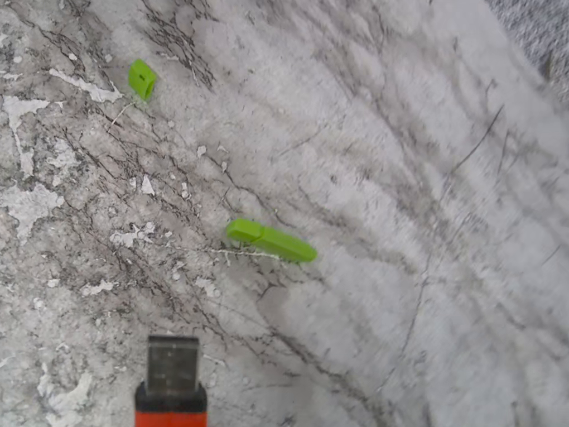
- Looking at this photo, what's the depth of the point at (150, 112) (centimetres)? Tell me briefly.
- 25.4 cm or so.
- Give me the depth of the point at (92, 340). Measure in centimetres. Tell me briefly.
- Roughly 19.2 cm.
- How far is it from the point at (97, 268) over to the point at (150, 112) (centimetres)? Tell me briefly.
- My estimate is 11.0 cm.
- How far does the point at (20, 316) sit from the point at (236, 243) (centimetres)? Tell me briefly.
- They're about 14.5 cm apart.
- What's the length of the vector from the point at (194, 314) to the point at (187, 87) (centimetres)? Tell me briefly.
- Around 15.4 cm.
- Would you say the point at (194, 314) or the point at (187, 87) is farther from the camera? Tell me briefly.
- The point at (187, 87) is further away.
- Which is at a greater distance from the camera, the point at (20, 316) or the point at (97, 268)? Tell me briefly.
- The point at (97, 268) is further away.
